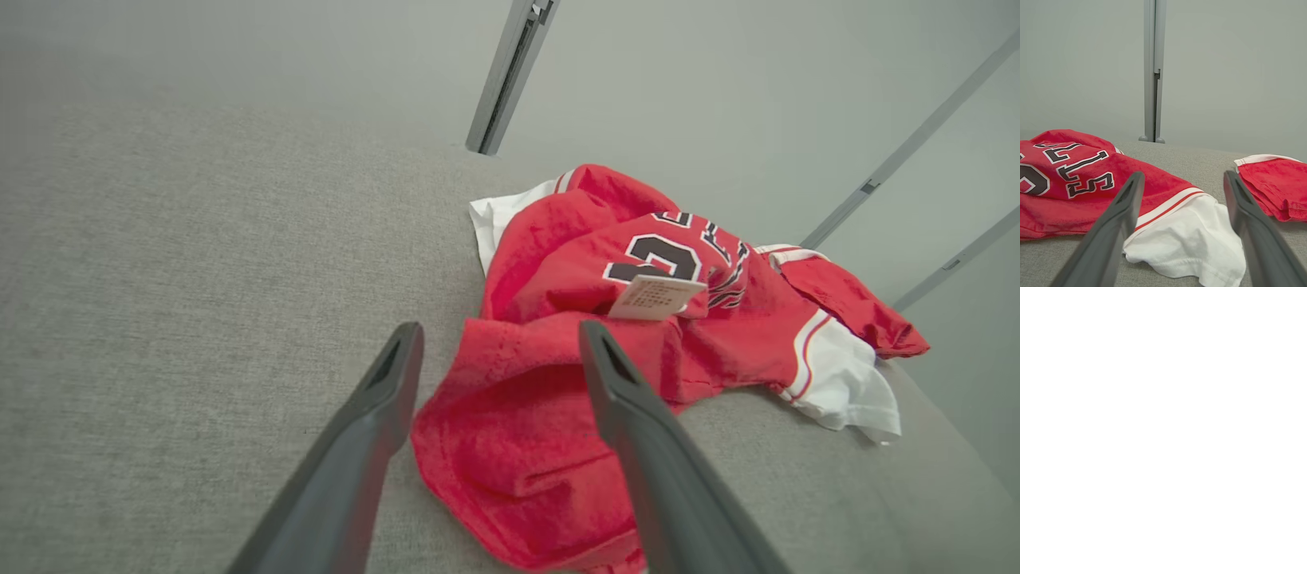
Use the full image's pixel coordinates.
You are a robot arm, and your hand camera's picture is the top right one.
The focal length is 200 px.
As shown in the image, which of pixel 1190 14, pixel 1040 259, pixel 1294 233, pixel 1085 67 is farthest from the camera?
pixel 1085 67

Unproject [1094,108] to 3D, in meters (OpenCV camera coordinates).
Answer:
(-0.278, -0.141, 0.832)

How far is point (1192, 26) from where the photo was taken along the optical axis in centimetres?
67.0

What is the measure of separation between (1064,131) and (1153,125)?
52.6cm

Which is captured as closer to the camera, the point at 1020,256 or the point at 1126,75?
the point at 1020,256

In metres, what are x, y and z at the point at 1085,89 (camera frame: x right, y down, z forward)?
(-0.301, -0.206, 0.810)

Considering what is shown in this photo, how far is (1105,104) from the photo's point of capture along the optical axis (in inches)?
32.24

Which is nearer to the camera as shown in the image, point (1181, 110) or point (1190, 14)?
point (1190, 14)

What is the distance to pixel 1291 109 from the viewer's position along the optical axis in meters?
0.71

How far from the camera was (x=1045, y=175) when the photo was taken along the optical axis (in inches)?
9.03

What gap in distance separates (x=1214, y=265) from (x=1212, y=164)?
229 millimetres

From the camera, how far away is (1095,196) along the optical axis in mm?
242

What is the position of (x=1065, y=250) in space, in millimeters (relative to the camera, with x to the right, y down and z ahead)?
(-104, 113, 206)

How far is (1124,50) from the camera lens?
733 mm

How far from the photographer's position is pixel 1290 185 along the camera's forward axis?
10.67 inches

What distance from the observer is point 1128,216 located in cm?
8.1

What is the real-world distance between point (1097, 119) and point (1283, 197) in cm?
75.9

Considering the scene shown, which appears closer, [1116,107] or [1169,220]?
[1169,220]

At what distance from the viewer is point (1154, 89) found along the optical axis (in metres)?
0.78

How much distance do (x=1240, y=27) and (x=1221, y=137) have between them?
383 millimetres

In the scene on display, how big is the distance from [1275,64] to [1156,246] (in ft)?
2.37

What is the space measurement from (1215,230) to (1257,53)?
66.3cm

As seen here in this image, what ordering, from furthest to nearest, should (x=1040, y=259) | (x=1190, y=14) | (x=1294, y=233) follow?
(x=1190, y=14) → (x=1294, y=233) → (x=1040, y=259)
